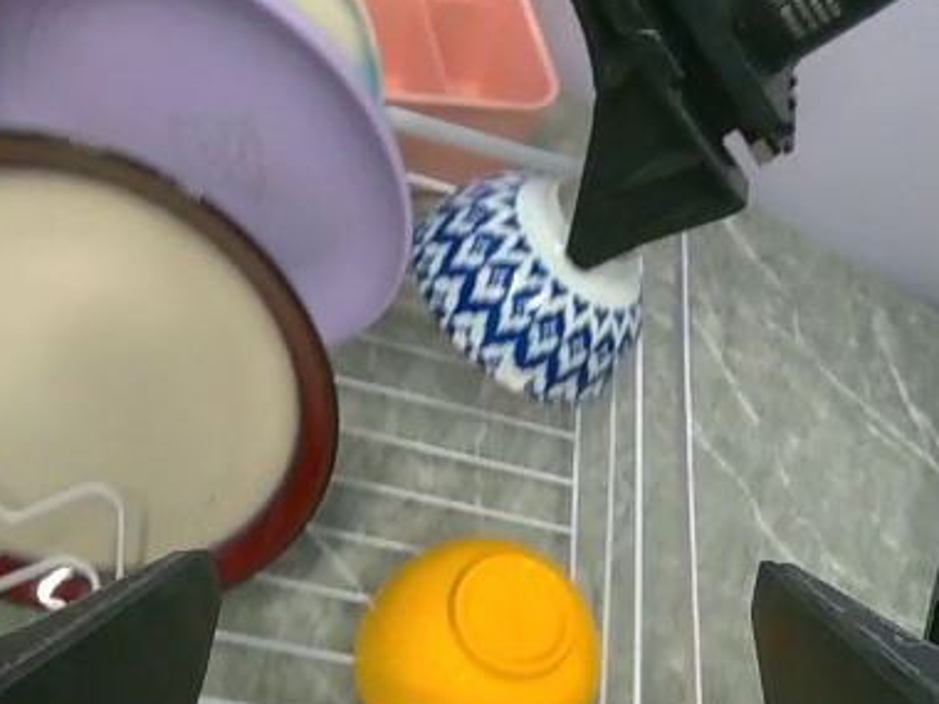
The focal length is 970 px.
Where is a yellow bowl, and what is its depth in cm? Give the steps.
Pixel: (478, 648)
Edges: (362, 620), (599, 659)
Size in the image = sqrt((599 - 362)^2 + (659 - 620)^2) = 240 px
Real size: about 10.3 cm
Distance = focal length * real size / size in the image = 970 * 10.3 / 240 = 41.6 cm
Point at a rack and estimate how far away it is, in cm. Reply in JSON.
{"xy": [450, 455], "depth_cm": 52.1}
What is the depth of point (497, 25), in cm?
63.3
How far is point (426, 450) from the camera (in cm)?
51.8
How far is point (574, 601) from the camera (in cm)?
42.1
